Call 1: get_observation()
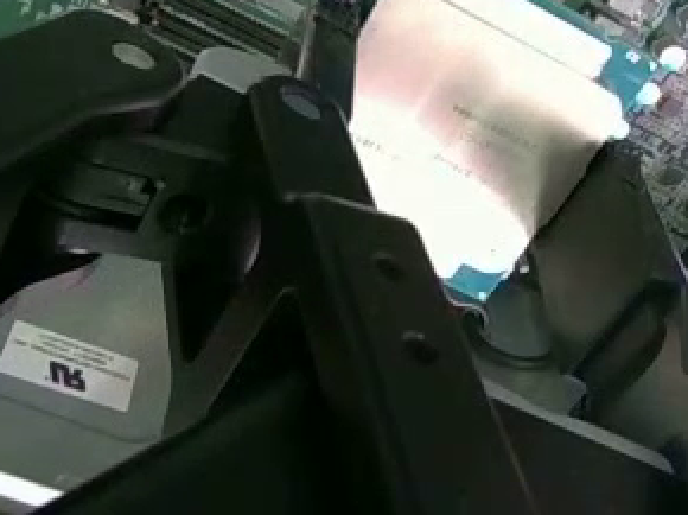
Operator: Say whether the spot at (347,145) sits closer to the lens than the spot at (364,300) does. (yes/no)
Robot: No
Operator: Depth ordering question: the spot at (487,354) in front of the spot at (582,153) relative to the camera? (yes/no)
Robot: No
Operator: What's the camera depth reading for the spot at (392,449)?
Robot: I'd estimate 2.8 inches.
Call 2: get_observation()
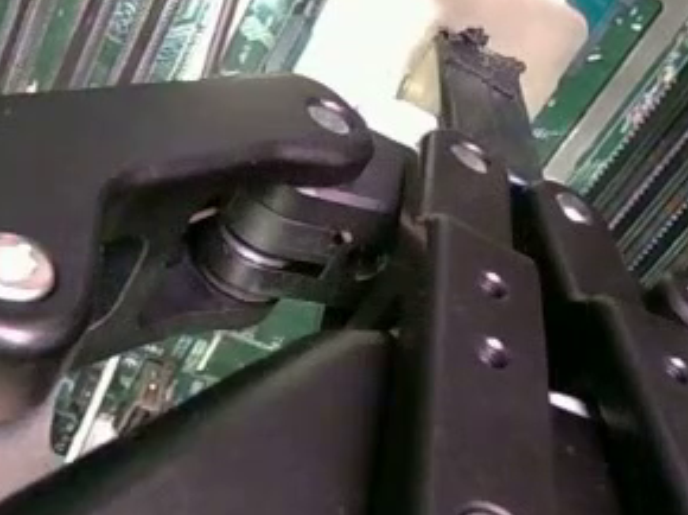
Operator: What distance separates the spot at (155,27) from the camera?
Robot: 6.6 inches.
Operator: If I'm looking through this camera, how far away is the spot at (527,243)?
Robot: Looks like 4.9 inches.
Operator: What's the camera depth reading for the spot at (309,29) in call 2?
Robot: The camera is 6.6 inches from the spot at (309,29) in call 2.
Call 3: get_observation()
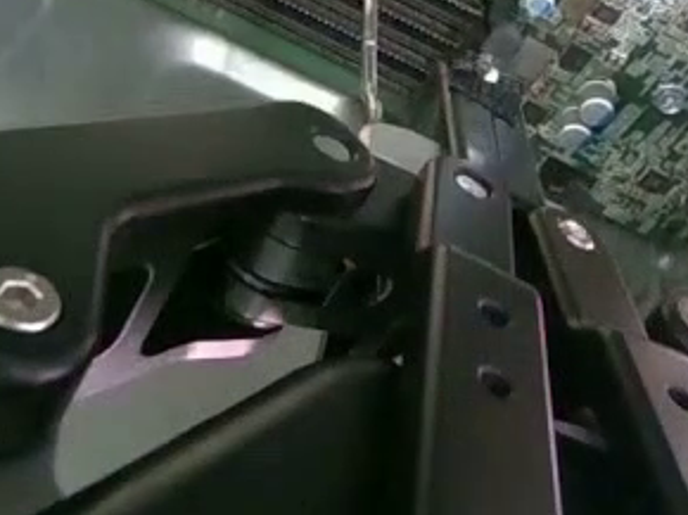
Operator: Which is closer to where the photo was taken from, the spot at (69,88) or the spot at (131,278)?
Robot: Closer: the spot at (131,278)
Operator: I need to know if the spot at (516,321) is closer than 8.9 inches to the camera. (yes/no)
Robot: Yes
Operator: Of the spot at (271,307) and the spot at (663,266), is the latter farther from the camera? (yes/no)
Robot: Yes
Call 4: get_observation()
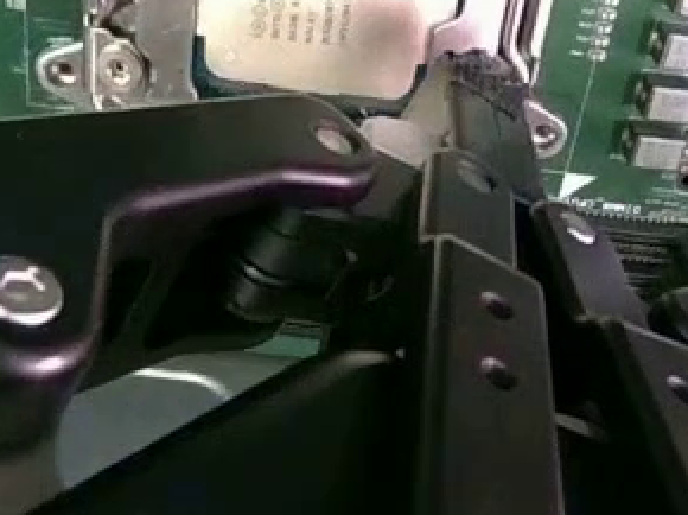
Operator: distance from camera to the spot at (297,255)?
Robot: Around 4.4 inches.
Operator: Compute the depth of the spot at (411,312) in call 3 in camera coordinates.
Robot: 3.8 inches.
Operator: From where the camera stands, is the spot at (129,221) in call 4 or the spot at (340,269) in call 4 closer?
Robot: That would be the spot at (129,221) in call 4.
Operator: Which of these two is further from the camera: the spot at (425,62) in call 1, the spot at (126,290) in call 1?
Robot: It would be the spot at (126,290) in call 1.
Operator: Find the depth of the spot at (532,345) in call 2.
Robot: Looks like 3.6 inches.
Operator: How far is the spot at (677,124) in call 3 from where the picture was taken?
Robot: Depth: 8.6 inches.
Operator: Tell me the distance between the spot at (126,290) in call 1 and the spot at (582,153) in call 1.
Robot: It's about 5.4 inches.
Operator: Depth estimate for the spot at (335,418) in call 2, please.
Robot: It's roughly 3.1 inches from the lens.
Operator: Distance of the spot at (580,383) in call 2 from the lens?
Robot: I'd say 4.1 inches.
